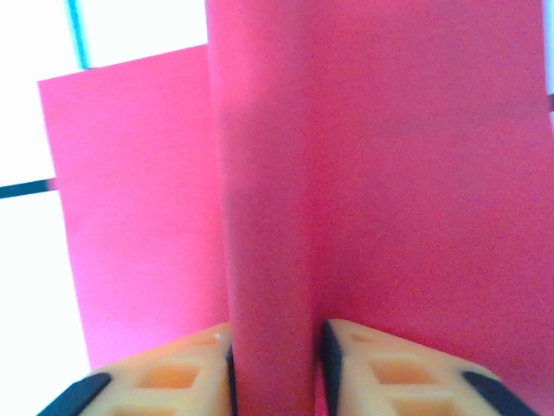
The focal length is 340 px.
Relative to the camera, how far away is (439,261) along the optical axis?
8.9 cm

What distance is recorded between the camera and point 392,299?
9.1 cm

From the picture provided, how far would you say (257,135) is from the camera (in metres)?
0.063

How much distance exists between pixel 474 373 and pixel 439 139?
0.054 metres

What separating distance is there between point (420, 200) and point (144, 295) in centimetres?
8.6

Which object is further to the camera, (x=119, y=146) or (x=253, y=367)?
(x=119, y=146)

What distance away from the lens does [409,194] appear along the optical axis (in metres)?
0.088

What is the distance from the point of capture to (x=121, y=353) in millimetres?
111

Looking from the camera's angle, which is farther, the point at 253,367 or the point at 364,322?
the point at 364,322

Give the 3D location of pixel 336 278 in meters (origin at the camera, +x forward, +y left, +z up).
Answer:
(0.091, -0.016, -0.018)

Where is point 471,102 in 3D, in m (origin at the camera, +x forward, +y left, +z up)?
(0.083, -0.048, 0.027)

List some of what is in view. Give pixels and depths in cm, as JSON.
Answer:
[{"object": "paper", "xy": [267, 286], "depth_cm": 6.7}]

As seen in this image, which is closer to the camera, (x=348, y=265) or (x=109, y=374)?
(x=109, y=374)

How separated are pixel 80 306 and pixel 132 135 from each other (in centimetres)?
5.9

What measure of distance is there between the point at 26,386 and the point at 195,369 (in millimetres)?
98

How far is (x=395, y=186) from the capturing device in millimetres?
88

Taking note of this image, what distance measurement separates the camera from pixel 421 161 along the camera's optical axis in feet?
0.285

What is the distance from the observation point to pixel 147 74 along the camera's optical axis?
0.097 metres
